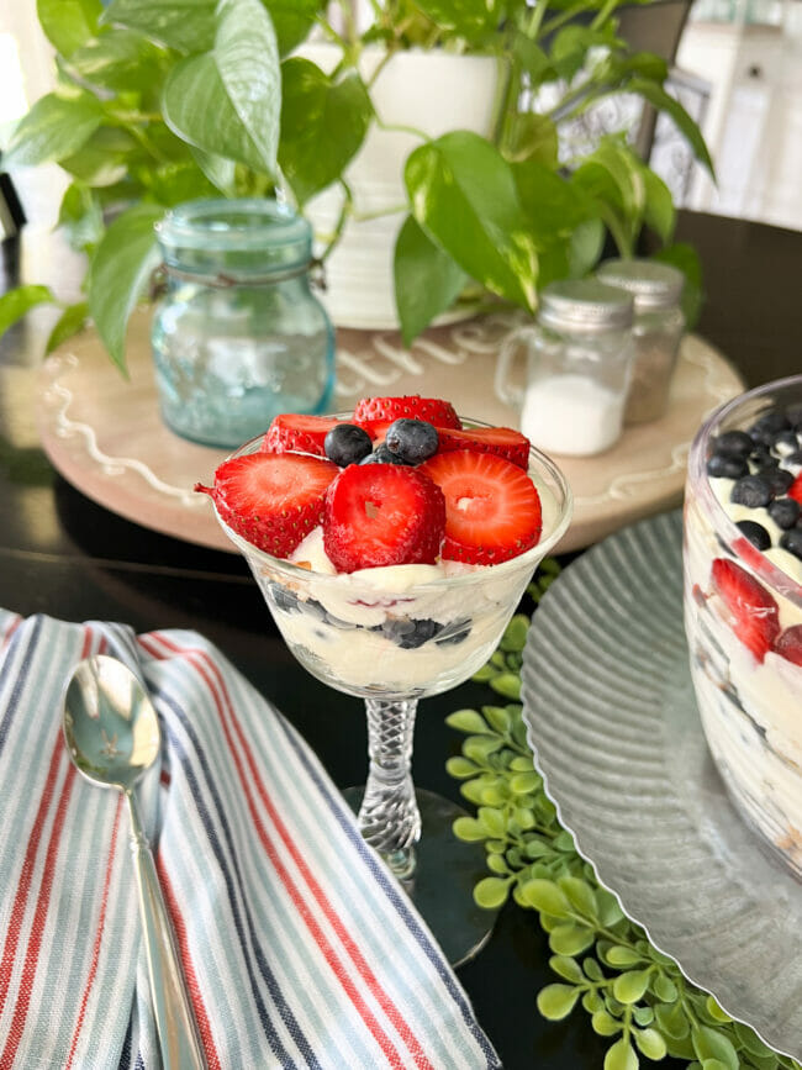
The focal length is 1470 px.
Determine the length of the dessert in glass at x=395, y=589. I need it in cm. 15.7 cm
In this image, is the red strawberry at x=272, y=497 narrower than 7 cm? Yes
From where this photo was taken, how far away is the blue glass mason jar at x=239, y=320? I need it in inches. 24.4 in
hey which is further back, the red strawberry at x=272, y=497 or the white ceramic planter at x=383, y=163 The white ceramic planter
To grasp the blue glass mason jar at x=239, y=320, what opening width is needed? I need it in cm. 7.4 cm
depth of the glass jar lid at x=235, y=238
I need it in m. 0.583 m
